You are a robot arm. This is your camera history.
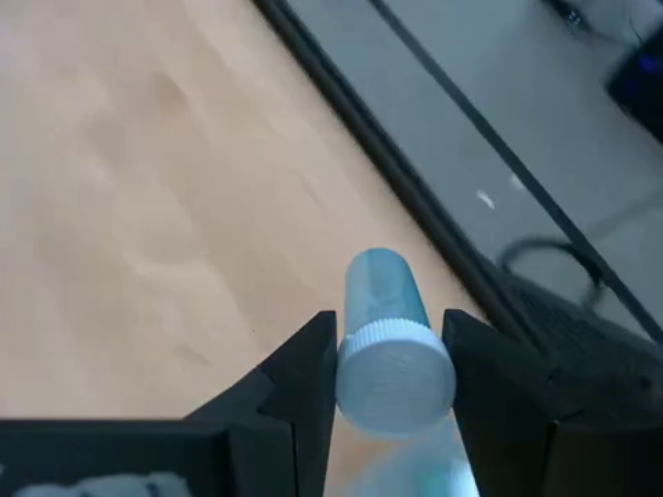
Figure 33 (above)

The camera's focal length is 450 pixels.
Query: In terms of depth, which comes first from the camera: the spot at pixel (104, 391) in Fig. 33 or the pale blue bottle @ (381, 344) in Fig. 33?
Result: The pale blue bottle @ (381, 344) in Fig. 33 is nearer.
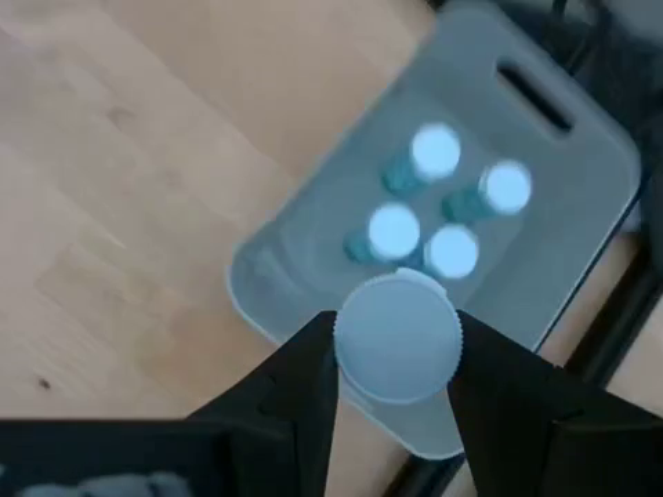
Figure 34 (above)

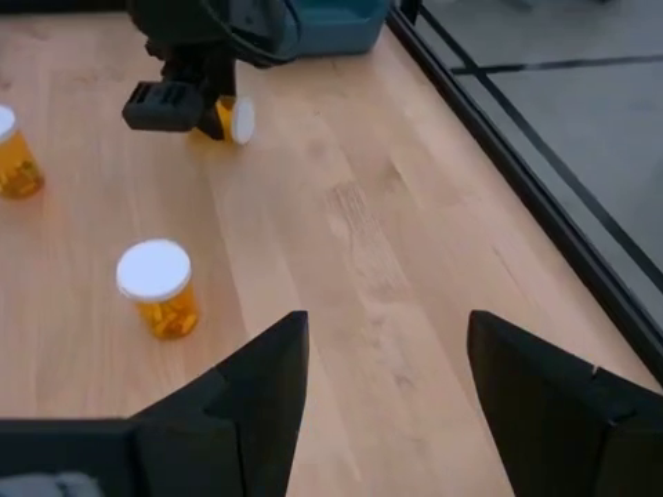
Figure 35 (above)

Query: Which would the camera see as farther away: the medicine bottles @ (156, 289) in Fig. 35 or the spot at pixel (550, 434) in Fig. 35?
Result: The medicine bottles @ (156, 289) in Fig. 35, it's more distant.
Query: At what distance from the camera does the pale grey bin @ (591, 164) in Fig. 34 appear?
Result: 0.247 m.
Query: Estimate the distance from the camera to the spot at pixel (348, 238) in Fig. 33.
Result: Close to 0.346 m.
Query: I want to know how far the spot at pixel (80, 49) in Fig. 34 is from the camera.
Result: 0.259 m or so.
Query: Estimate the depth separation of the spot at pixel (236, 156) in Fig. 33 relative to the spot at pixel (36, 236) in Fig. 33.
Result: The gap is 0.064 m.
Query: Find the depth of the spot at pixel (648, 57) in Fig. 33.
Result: Close to 1.892 m.
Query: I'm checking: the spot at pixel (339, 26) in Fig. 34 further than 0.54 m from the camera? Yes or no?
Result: no
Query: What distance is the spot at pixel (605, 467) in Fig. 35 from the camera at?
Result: 0.057 m or so.
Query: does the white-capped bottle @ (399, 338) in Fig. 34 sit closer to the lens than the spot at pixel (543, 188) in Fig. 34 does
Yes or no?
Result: yes
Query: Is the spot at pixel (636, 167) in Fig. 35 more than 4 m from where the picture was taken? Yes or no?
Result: no
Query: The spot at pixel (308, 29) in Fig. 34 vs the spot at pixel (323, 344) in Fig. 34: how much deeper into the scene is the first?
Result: The spot at pixel (308, 29) in Fig. 34 is 0.204 m farther back.
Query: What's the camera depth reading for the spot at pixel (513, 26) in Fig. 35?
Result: That's 2.586 m.
